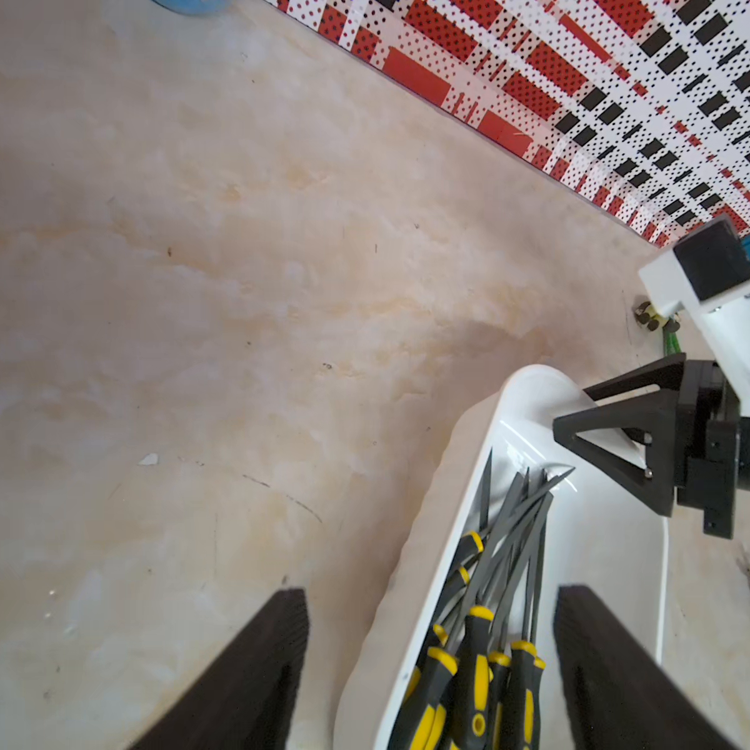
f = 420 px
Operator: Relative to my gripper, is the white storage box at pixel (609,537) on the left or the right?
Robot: right
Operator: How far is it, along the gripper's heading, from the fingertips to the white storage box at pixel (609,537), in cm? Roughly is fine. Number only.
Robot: 16
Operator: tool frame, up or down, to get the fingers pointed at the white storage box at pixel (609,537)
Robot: down
